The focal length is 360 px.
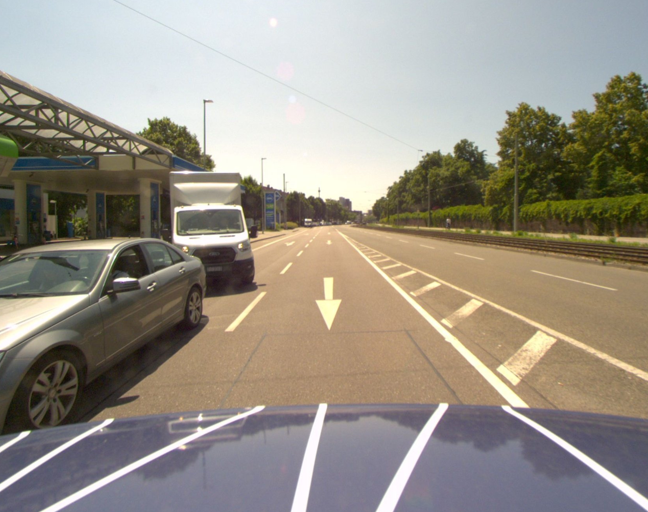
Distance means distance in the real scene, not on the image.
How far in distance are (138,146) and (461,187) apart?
57387 millimetres

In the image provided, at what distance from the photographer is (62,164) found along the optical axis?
806 inches

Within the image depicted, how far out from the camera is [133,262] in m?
4.34

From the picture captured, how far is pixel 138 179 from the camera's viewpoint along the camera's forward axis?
965 inches

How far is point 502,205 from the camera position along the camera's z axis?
139ft

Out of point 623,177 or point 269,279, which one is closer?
point 269,279

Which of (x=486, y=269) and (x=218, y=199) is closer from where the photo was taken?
(x=218, y=199)

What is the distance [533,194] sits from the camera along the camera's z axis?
3757 cm

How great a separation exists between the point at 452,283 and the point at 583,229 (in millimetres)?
27285

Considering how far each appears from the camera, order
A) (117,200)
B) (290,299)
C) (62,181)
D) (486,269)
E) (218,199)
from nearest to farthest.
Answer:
1. (290,299)
2. (218,199)
3. (486,269)
4. (62,181)
5. (117,200)

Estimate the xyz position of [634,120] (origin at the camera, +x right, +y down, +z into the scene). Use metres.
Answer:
(27.99, -12.20, 31.11)

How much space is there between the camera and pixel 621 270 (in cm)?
1103

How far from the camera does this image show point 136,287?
14.1ft

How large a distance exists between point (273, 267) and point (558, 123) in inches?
1713

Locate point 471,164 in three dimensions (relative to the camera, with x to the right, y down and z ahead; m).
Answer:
(29.84, -18.60, 70.89)

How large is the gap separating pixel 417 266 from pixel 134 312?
10330mm

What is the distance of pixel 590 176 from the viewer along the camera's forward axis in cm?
3605

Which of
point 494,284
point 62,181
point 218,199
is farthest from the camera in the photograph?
point 62,181

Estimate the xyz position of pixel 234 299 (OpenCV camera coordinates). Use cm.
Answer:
(-202, 96, 821)

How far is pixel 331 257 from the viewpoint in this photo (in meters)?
16.4

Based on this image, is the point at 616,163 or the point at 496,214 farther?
the point at 496,214

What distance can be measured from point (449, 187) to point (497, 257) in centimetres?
5534

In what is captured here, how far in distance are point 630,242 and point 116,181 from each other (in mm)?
34337
